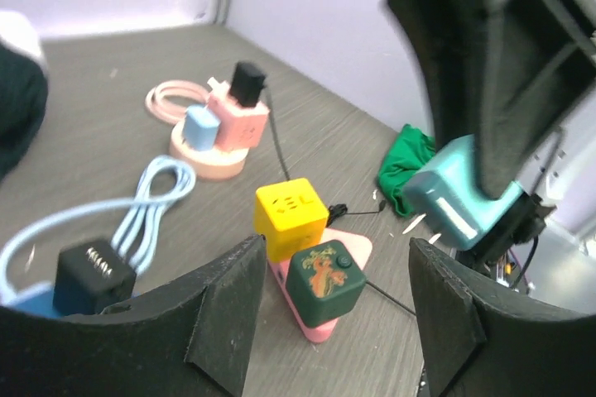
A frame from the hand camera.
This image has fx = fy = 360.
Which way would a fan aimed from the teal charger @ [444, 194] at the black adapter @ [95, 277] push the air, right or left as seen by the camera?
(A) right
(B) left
(B)
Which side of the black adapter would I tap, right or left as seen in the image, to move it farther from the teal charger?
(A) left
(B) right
(B)
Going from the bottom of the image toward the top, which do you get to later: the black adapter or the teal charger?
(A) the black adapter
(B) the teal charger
(B)
